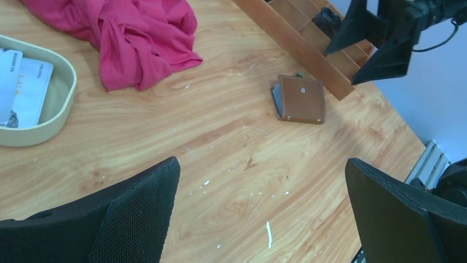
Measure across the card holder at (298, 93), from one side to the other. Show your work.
Real span: about 8.6 cm
Edges: (296, 122), (301, 77)
Span in pixels = sqrt((301 - 296)^2 + (122 - 77)^2) = 45 px
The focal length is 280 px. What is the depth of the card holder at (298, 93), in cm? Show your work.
Distance from the camera = focal length * real span / span in pixels = 280 * 8.6 / 45 = 53.5 cm
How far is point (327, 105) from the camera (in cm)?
60.1
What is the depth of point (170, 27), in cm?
41.6
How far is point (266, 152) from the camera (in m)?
0.446
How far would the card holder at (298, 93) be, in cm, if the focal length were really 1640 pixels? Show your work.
Distance from the camera = focal length * real span / span in pixels = 1640 * 8.6 / 45 = 313.4 cm
